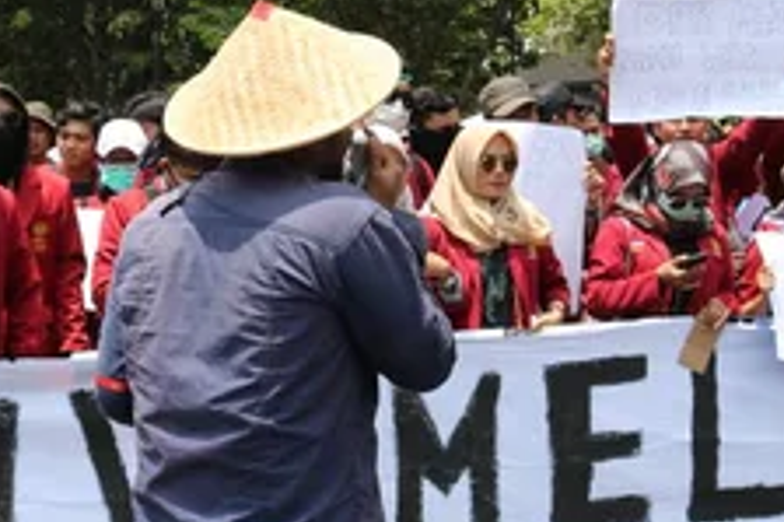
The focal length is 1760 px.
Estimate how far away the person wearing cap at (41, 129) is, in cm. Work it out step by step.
Edge pixels: (39, 101), (45, 164)
Actual span ≈ 29.3 cm
Span in pixels = √((45 − 39)² + (164 − 101)²) = 63 px
Depth = focal length × actual span / span in pixels = 1760 × 29.3 / 63 = 818.5 cm
